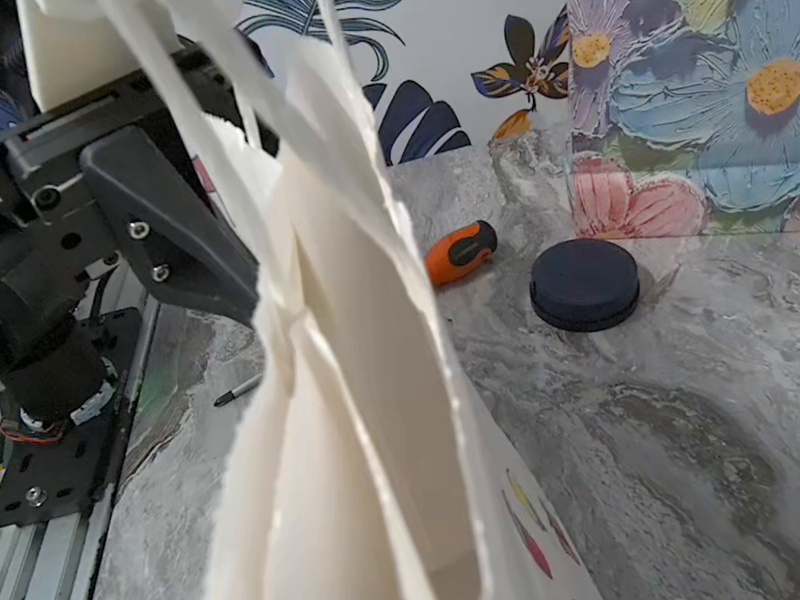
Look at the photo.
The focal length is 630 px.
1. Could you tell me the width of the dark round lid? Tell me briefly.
About 7.8 cm.
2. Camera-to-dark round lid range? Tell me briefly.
It's roughly 47.3 cm from the lens.
